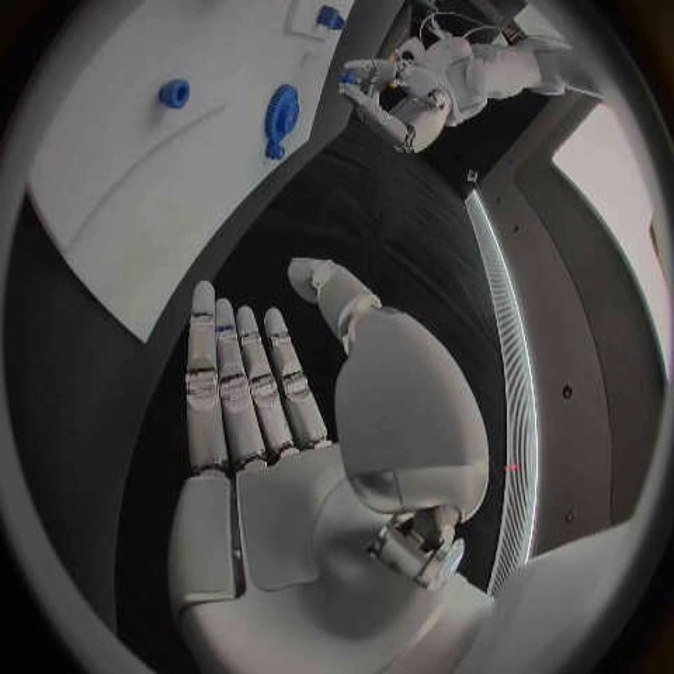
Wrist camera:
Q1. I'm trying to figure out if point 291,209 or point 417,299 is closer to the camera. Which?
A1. point 291,209

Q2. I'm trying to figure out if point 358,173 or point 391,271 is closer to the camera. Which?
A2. point 391,271

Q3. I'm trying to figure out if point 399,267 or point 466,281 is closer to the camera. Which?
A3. point 399,267

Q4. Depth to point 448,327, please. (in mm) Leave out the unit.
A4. 1011

